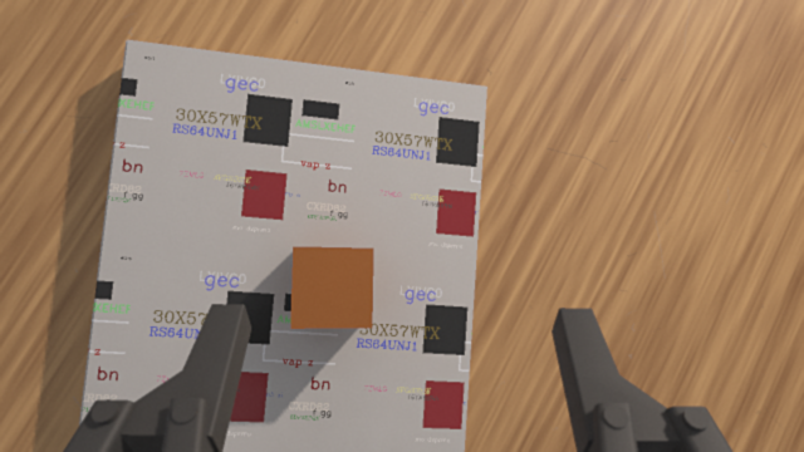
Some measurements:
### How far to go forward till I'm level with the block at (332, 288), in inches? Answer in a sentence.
For the fingertips to be even with the block at (332, 288), the arm must advance 2.4 in.

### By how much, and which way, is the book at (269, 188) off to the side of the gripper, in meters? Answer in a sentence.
The side-to-side move that centers the gripper on the book at (269, 188) is 0.058 m left.

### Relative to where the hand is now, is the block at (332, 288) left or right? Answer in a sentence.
The lateral correction needed for the block at (332, 288) is to the left.

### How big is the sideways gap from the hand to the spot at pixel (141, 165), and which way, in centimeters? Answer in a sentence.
The side-to-side move that centers the gripper on the spot at pixel (141, 165) is 11.0 cm left.

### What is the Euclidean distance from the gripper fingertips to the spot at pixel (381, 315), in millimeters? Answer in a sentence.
The gap between the jaw tips and the spot at pixel (381, 315) is about 123 mm.

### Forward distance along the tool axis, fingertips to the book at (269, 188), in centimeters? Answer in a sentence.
Moving straight along its axis, the tool tip reaches the level of the book at (269, 188) after 11.0 cm.

